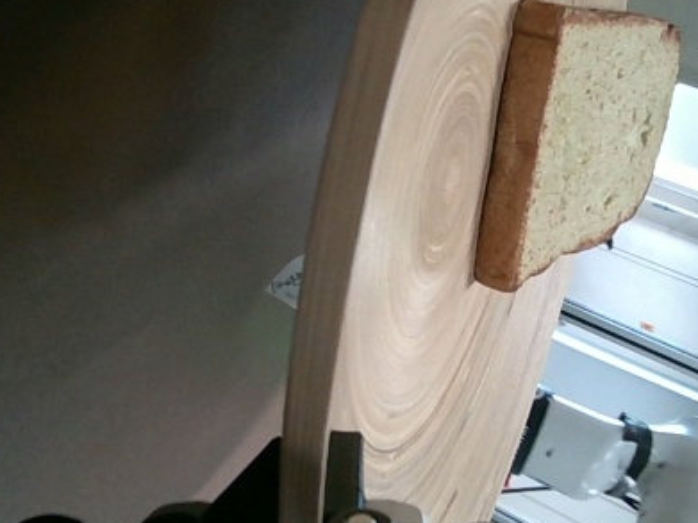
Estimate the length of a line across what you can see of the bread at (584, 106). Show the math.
Actual size: about 8.4 cm
Edges: (559, 254), (601, 12)
Apparent size = sqrt((601 - 559)^2 + (254 - 12)^2) = 246 px
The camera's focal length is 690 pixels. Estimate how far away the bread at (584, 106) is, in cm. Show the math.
Distance = focal length * actual size / apparent size = 690 * 8.4 / 246 = 23.6 cm
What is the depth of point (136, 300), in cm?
20.5
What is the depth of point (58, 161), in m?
0.155
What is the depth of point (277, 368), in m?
0.342
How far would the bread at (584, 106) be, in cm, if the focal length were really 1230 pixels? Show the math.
Distance = focal length * actual size / apparent size = 1230 * 8.4 / 246 = 42.0 cm
